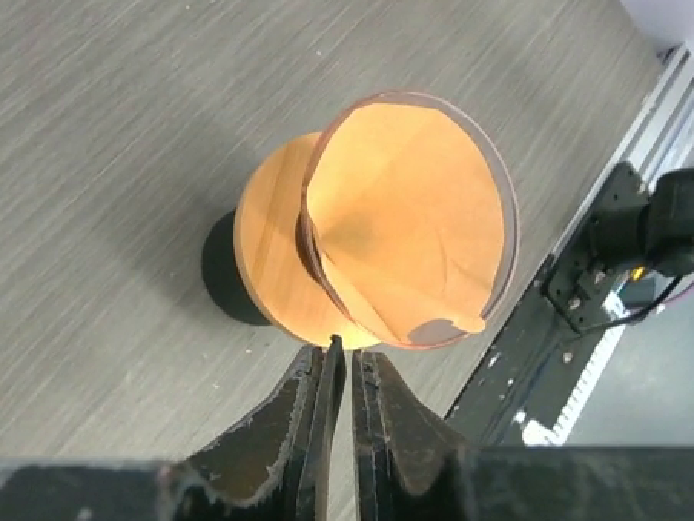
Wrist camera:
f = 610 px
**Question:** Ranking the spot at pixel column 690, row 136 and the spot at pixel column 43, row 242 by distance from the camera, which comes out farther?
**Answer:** the spot at pixel column 690, row 136

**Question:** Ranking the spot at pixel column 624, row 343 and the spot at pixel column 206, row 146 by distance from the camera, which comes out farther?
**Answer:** the spot at pixel column 624, row 343

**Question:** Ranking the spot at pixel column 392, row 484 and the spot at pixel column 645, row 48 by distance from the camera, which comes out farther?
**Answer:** the spot at pixel column 645, row 48

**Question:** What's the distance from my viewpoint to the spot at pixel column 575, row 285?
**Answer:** 60.0 cm

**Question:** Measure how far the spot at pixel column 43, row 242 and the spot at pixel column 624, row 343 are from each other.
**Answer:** 56.1 cm

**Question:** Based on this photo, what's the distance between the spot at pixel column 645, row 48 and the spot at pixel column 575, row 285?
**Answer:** 32.8 cm

